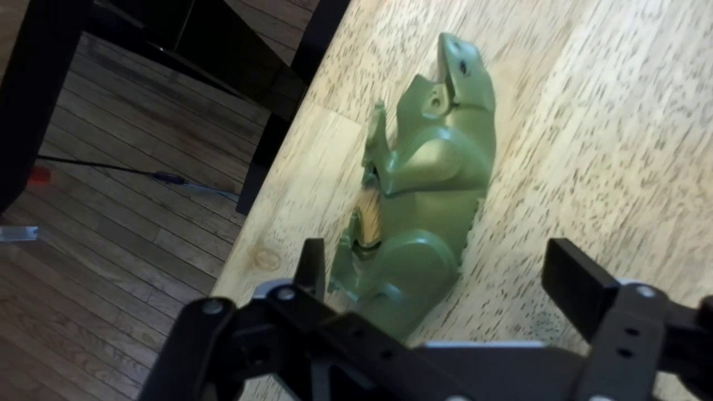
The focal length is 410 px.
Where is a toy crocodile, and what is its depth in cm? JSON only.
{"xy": [397, 272], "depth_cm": 17.0}
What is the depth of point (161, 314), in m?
1.169
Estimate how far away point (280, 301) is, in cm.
11.1
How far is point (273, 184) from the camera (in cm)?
22.2
